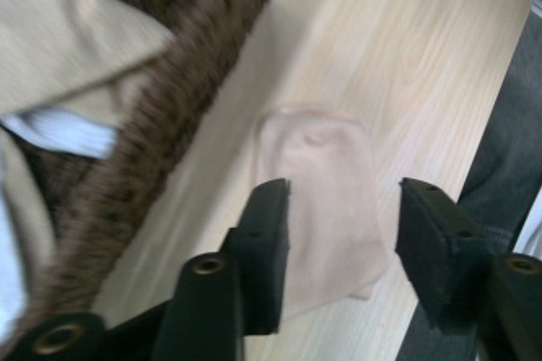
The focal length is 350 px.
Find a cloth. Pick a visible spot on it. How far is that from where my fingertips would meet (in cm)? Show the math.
Where the fingertips would meet: at (339, 209), depth ~ 11.4 cm
Cloth: at (314, 148), depth ~ 21.8 cm
Ahead = object depth - fingertip depth = 21.8 - 11.4 = 10.4 cm
Right of the fingertips ~ -0.6 cm
Down from the fingertips ~ -3.0 cm
Total distance = sqrt(ahead**2 + right**2 + down**2) = sqrt(10.4**2 + (-0.6)**2 + (-3.0)**2) = 10.8 cm
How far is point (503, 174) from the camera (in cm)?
34.2
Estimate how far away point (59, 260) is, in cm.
8.1
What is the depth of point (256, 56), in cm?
21.0
